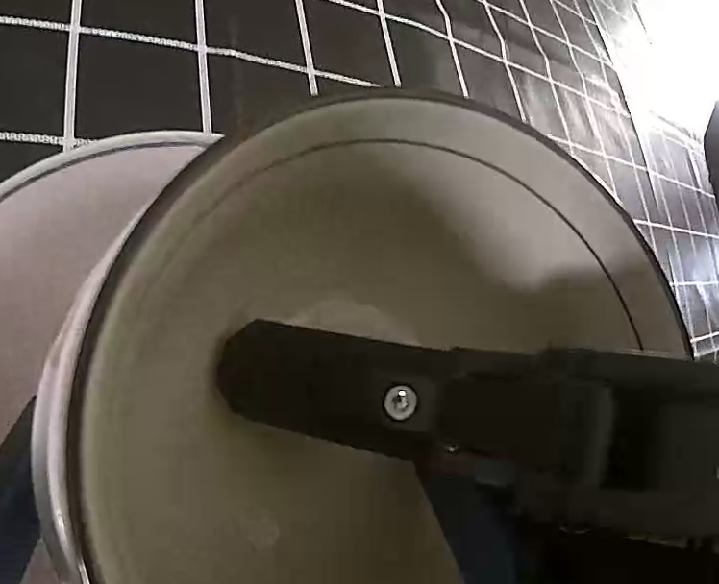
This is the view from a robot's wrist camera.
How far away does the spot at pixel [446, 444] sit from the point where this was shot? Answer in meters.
I'd estimate 0.082 meters.
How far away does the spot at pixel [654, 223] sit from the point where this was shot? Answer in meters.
I'd estimate 0.426 meters.
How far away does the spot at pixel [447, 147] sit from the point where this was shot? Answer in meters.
I'd estimate 0.121 meters.
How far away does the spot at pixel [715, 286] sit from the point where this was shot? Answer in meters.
I'd estimate 0.500 meters.
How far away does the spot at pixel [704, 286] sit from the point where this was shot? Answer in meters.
I'd estimate 0.477 meters.
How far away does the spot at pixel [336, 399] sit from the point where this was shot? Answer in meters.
I'd estimate 0.092 meters.
